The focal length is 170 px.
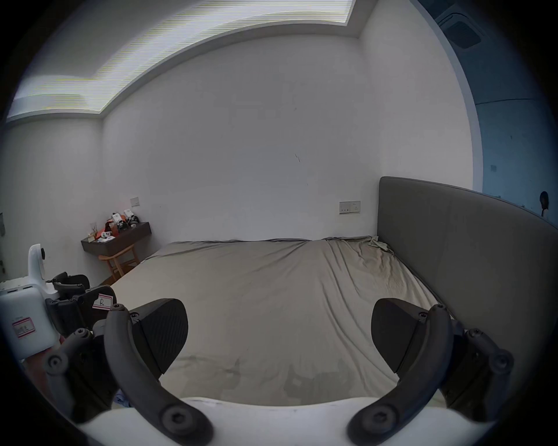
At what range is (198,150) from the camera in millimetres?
1200

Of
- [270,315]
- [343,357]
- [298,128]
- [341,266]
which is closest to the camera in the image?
[343,357]

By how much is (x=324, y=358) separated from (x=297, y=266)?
593 millimetres

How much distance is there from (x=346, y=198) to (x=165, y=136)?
1710mm

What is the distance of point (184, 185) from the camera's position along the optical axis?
1.30m

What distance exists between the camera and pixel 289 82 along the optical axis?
0.98 meters

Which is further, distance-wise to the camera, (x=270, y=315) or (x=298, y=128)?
(x=298, y=128)

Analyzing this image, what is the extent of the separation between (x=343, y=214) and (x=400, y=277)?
2.205 feet

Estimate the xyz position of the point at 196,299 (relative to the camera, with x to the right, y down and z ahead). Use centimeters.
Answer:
(-41.8, 38.6, 71.7)

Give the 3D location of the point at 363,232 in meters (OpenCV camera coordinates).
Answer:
(0.717, 0.074, 1.293)

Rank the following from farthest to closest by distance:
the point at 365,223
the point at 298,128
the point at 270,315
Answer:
the point at 365,223 > the point at 298,128 > the point at 270,315

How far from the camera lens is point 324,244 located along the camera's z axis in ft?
4.05

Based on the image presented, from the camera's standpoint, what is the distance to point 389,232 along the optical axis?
101.4 centimetres

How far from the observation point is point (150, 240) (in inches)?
60.50

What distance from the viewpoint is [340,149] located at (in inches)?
43.83

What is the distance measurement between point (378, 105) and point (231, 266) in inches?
64.81

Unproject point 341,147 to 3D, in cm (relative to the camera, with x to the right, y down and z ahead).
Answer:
(47.3, -57.2, 110.7)

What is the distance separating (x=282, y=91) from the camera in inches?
39.67

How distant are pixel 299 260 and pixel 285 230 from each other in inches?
14.65

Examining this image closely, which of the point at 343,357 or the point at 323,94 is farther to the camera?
the point at 323,94

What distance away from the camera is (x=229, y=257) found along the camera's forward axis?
1.14 metres

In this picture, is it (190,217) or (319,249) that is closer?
(319,249)

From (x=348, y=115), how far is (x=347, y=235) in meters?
0.97
